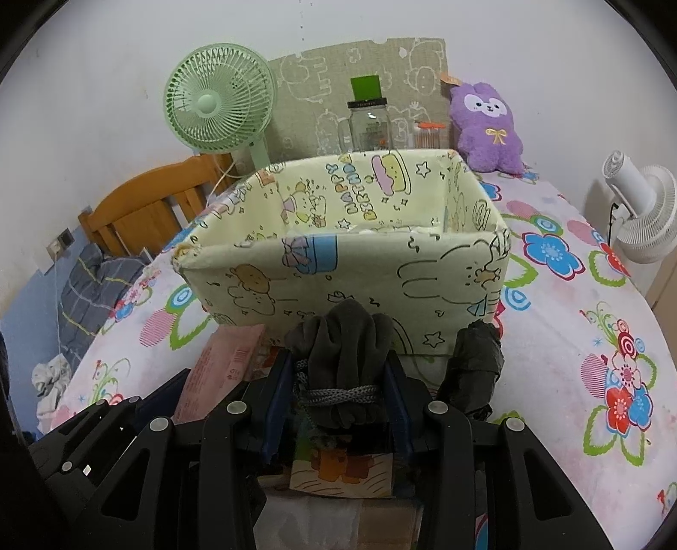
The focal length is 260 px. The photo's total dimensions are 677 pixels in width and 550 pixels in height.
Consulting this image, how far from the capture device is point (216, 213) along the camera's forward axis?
189mm

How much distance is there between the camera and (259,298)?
15.5 cm

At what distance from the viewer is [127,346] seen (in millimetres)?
233

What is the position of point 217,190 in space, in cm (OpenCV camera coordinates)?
(-32.9, -23.5, 64.7)

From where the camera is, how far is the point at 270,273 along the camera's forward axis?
137mm

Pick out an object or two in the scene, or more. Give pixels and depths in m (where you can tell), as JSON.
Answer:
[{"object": "purple plush", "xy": [486, 126], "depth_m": 0.376}, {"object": "glass jar", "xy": [369, 124]}, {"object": "packet", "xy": [223, 361], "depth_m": 0.142}, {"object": "pale yellow cartoon-print fabric box", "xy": [339, 263], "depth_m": 0.124}, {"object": "white fan", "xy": [643, 211]}]

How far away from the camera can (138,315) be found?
0.901 feet

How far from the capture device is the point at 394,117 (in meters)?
0.515

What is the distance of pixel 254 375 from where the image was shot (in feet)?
0.473

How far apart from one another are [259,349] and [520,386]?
0.174 m

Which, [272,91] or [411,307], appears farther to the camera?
[272,91]

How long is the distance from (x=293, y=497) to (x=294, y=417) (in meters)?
0.049

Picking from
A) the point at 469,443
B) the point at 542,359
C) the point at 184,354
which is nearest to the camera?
the point at 469,443

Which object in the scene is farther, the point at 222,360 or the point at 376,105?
the point at 376,105

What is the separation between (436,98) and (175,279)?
0.615 m

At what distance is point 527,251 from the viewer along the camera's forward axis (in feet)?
0.757

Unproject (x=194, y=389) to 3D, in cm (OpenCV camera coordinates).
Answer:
(-8.5, 6.6, 12.7)

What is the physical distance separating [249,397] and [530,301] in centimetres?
22.3
